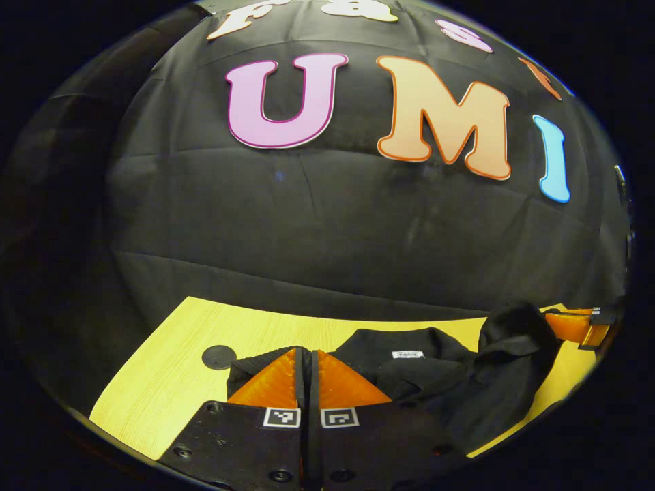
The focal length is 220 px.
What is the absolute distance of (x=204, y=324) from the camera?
0.967ft

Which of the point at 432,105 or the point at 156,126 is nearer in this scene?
the point at 432,105

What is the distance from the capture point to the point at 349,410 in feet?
0.205

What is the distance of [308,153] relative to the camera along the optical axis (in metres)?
0.426

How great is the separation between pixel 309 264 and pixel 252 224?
6.76 inches

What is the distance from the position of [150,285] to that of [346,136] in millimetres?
735

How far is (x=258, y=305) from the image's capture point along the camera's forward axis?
1.820 feet

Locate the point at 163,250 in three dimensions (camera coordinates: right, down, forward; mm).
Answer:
(-472, 15, 496)

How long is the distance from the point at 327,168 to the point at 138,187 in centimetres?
54.7

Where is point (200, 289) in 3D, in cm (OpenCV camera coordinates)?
(-36.7, 14.6, 54.3)

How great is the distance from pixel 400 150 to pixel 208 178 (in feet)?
1.482

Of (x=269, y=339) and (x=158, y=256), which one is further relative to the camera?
(x=158, y=256)

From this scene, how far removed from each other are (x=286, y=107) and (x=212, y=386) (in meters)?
0.592

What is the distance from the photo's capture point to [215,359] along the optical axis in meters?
0.234

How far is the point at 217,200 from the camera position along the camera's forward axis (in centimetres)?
47.2

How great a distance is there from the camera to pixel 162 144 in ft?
1.359

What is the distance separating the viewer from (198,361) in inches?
8.64

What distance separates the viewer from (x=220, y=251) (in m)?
0.508

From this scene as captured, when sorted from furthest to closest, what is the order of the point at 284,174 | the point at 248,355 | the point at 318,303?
the point at 318,303 > the point at 284,174 > the point at 248,355

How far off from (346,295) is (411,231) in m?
0.235

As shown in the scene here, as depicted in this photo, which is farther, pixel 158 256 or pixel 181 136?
pixel 158 256

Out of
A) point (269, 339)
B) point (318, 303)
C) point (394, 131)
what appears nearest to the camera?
point (269, 339)

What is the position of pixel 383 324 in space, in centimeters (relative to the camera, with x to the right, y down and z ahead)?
(10.7, 16.5, 37.1)
